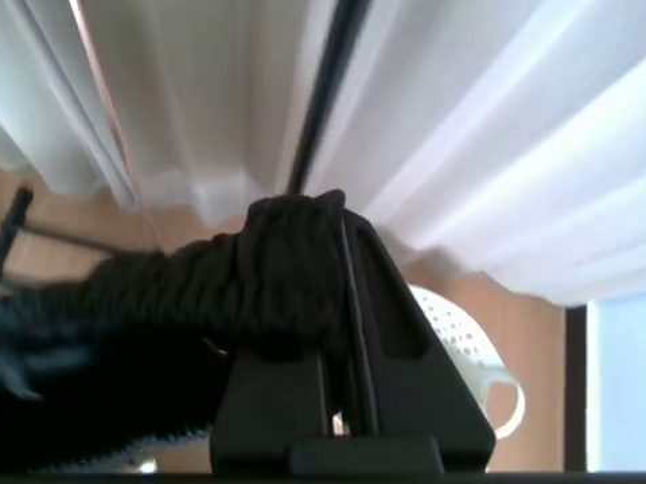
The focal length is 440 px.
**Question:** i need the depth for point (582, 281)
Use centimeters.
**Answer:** 125.7

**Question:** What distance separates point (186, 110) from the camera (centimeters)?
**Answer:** 77.6

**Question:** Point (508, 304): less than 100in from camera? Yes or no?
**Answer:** yes

